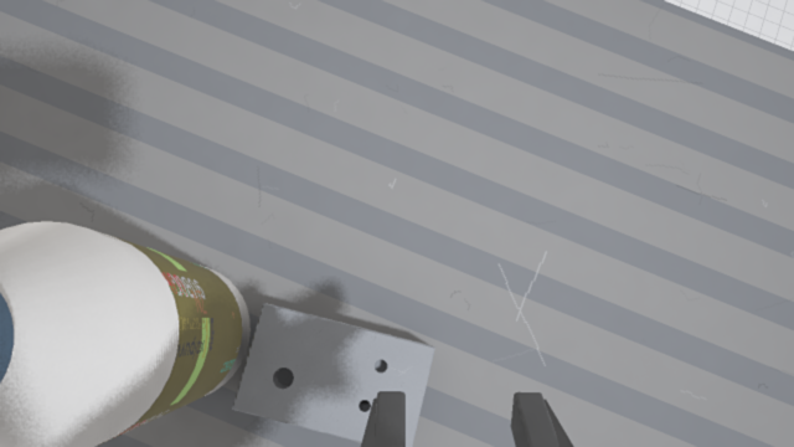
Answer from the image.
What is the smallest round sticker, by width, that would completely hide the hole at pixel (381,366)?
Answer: ~0.5 cm
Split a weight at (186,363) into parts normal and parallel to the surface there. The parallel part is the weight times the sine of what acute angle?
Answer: ~90°
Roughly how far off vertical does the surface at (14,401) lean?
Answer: ~27°
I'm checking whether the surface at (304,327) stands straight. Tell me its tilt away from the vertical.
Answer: ~90°
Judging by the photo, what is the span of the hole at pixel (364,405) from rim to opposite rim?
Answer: ~0.5 cm
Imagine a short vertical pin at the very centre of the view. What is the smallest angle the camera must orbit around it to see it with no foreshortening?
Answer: ~80°
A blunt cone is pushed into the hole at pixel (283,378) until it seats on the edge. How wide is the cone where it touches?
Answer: ~0.8 cm
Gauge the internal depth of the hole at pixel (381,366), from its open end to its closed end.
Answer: ~0.5 cm
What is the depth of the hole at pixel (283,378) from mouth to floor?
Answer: ~1.0 cm
